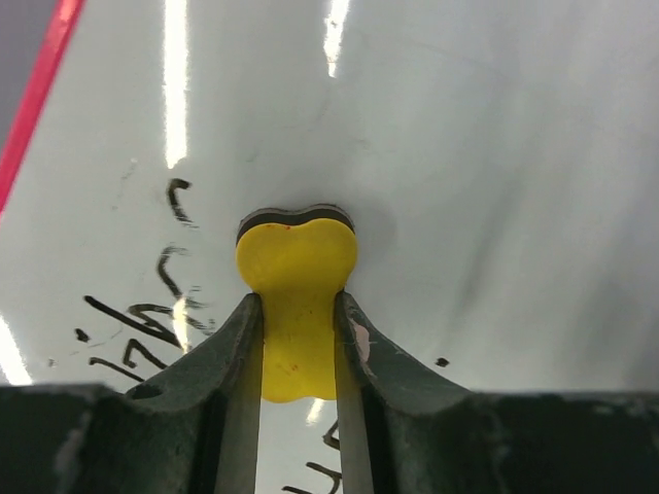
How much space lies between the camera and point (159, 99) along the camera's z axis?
0.12 meters

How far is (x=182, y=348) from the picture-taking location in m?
0.17

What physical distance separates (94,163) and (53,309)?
2.34 inches

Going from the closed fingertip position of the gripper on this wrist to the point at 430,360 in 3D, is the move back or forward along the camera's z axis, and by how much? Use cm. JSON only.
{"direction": "forward", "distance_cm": 3.4}

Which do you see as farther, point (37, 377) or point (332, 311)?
point (37, 377)

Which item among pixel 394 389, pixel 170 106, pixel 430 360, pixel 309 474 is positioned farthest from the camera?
pixel 309 474

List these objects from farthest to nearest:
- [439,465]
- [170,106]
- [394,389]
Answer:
1. [170,106]
2. [394,389]
3. [439,465]

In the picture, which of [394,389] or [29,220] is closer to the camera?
[394,389]

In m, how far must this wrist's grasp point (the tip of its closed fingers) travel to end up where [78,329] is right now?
0.08

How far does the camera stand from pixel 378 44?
4.91 inches

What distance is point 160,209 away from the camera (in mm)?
140

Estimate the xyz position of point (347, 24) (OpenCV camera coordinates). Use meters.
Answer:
(0.005, -0.061, 0.121)

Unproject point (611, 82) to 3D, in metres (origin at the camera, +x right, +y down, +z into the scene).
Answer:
(0.084, -0.049, 0.137)

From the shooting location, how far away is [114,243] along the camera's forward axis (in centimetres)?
14.4

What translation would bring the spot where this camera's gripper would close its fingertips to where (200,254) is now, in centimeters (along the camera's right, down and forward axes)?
(-3.4, -1.6, 0.0)

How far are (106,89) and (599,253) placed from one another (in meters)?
0.17

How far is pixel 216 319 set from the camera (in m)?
0.16

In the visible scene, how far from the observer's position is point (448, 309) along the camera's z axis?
0.17m

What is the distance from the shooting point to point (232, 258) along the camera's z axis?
0.495 feet

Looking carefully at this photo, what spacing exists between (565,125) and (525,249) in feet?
0.14

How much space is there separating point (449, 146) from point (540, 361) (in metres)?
0.11

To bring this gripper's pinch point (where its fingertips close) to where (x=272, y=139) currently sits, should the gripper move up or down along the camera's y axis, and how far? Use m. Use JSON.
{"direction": "up", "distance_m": 0.051}

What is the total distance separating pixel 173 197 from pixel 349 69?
66mm

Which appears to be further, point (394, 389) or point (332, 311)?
point (332, 311)

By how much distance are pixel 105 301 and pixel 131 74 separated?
0.08m

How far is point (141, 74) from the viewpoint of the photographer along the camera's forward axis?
4.78 inches

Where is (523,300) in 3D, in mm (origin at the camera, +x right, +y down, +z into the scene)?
(74, 20, 174)
